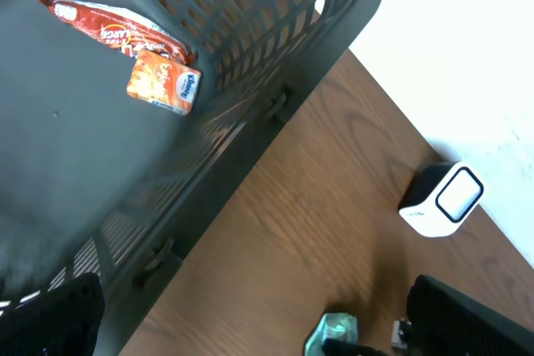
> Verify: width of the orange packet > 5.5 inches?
no
